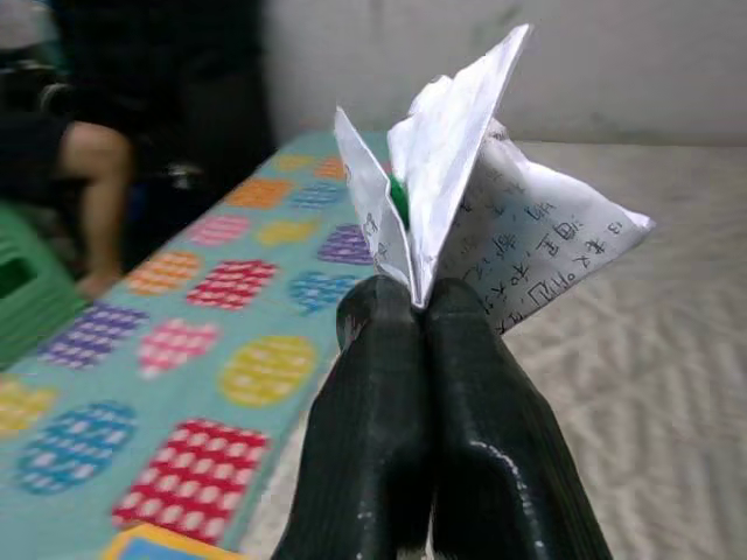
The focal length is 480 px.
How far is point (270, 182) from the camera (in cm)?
111.3
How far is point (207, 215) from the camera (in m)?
1.015
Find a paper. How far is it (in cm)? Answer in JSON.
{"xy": [507, 224], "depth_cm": 11.0}
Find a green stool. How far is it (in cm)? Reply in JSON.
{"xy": [40, 300], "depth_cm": 112.2}
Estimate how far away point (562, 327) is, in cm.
65.4
